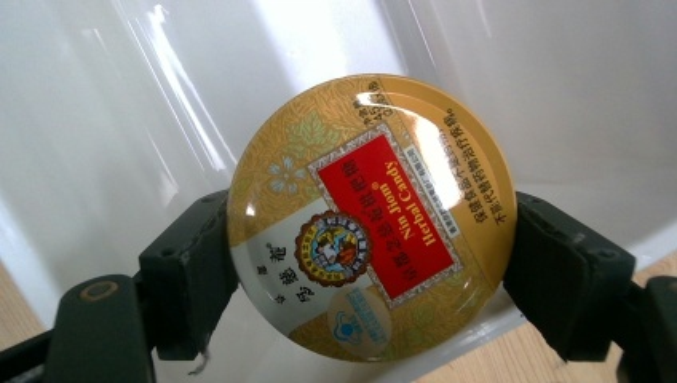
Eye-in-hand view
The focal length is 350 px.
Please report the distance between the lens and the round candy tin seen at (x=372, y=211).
It's 7.9 cm away.

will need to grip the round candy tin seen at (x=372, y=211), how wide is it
Roughly 6.8 cm.

